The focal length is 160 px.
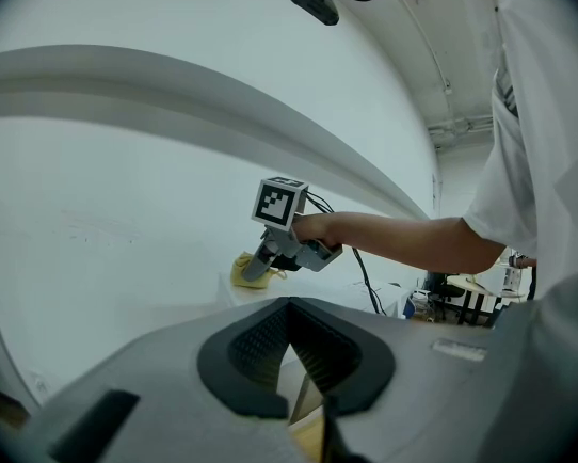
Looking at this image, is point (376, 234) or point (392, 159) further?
point (392, 159)

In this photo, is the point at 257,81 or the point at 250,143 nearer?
the point at 257,81

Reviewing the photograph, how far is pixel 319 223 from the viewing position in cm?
24.5

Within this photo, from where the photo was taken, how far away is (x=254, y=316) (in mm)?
83

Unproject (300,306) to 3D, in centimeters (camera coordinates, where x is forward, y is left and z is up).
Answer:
(9.4, -0.7, -4.6)

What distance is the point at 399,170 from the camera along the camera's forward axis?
38.25 inches

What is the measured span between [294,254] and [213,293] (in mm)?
382

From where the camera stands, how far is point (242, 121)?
1.605 feet

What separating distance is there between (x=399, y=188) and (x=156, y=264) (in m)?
1.333

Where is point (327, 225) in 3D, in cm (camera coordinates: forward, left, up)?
(24.5, -6.0, 0.9)

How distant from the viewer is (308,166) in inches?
26.77

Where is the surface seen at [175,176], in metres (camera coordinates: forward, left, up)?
(0.399, 0.336, 0.160)

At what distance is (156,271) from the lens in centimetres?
38.5

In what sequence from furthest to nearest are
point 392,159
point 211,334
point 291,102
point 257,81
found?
point 392,159
point 291,102
point 257,81
point 211,334

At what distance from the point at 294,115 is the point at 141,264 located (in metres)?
0.667

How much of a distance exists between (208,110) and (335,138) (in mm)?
474

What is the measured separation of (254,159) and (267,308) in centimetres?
54.9

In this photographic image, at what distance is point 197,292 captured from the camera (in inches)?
17.93

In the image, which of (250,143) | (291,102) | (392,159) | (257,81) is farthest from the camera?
(392,159)

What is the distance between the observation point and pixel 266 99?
0.398m

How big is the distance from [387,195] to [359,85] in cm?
80.5

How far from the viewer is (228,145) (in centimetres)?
47.8

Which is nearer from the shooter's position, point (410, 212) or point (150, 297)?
point (150, 297)
